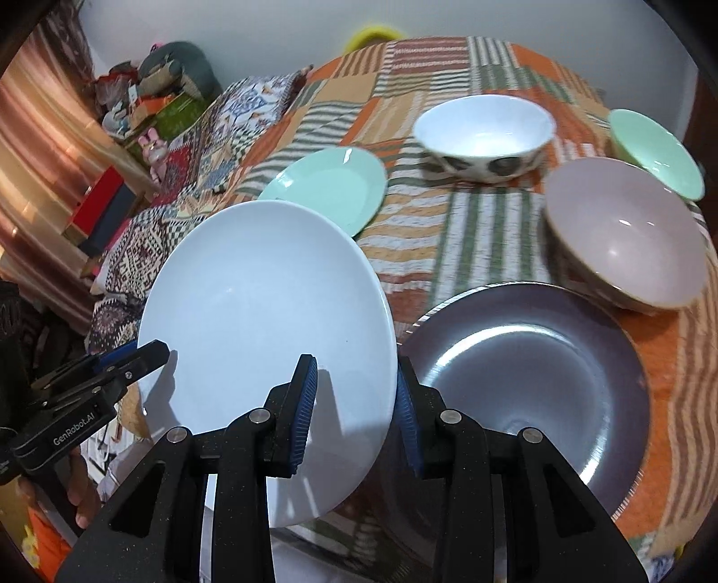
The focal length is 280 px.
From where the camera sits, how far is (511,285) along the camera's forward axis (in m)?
0.16

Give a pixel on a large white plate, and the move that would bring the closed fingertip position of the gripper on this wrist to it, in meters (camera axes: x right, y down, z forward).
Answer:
(265, 314), offset (-0.049, -0.027, 0.021)

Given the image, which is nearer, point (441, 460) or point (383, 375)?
point (441, 460)

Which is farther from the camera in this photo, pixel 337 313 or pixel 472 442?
pixel 337 313

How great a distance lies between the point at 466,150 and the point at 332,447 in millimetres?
296

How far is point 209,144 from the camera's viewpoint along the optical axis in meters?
0.57

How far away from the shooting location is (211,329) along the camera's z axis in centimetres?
16.1

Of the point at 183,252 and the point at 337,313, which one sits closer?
the point at 337,313

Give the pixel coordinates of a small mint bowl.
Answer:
(655,153)

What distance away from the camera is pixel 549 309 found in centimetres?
14.4

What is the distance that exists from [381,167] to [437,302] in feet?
0.58

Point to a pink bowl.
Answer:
(624, 242)

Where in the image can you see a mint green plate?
[328,189]

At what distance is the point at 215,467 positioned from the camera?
0.06 metres

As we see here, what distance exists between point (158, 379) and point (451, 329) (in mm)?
205

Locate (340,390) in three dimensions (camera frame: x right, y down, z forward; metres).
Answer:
(-0.005, 0.040, 0.116)

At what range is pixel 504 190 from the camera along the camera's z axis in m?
0.20

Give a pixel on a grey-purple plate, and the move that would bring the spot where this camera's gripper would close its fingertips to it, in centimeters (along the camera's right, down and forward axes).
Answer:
[530, 381], offset (10.8, 1.4, 0.9)

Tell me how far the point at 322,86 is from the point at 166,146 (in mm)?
577

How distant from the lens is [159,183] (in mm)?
720

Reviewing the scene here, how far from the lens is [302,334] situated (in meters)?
0.14

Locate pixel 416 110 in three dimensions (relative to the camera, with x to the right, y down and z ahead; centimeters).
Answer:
(10.3, -29.8, 35.8)
